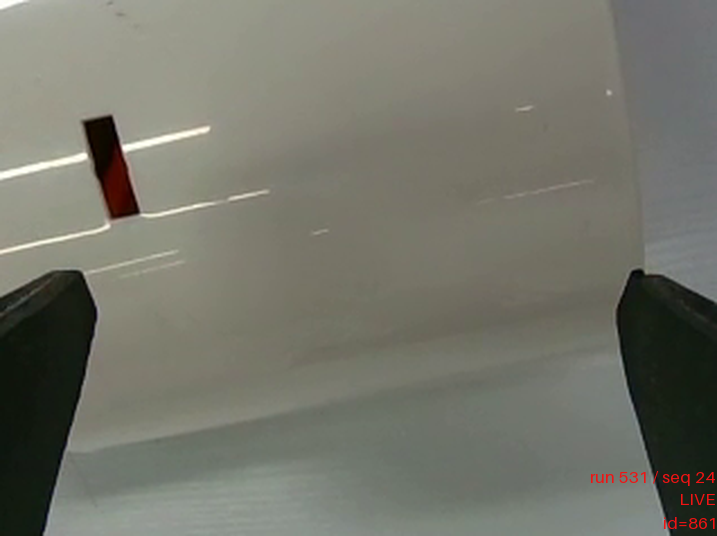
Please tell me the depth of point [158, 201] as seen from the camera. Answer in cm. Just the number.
17.7

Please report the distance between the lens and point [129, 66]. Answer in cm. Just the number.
17.3

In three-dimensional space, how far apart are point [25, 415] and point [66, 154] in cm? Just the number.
6.9

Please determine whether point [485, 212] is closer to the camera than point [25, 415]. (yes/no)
No

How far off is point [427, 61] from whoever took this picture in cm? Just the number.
16.6

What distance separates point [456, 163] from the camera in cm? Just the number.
17.1

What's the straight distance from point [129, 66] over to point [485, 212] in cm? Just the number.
7.6

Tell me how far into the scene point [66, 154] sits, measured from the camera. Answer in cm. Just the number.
17.6

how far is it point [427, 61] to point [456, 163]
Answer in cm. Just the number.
2.0

